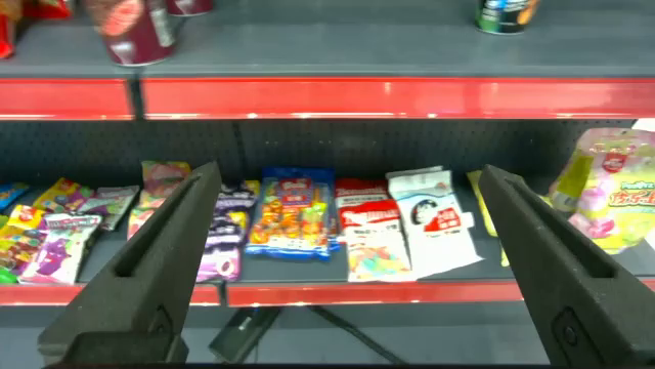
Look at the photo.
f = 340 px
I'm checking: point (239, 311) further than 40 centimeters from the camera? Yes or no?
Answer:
yes
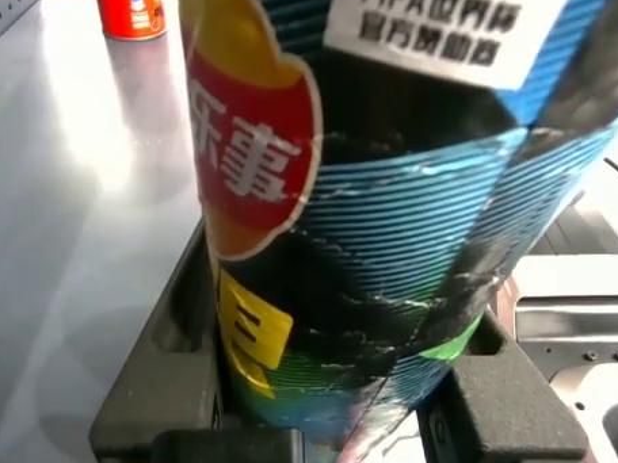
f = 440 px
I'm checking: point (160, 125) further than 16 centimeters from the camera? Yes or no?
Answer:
yes
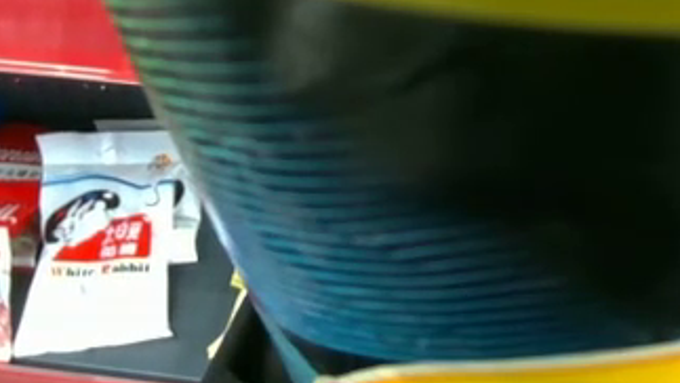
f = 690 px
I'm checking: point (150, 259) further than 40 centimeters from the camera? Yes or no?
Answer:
yes
